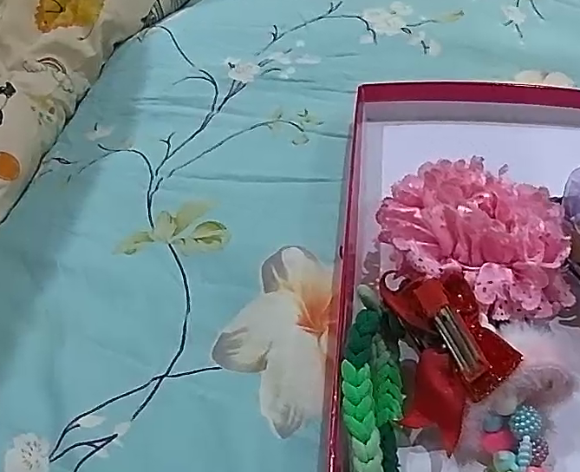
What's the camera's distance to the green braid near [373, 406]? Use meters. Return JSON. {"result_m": 0.189}
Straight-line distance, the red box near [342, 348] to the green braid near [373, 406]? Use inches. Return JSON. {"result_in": 1.1}
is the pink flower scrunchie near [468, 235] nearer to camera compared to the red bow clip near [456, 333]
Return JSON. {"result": false}
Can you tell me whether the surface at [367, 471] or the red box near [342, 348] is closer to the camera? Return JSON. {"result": "surface at [367, 471]"}
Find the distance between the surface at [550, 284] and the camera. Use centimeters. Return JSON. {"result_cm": 21.1}
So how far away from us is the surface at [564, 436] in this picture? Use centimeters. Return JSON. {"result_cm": 18.9}
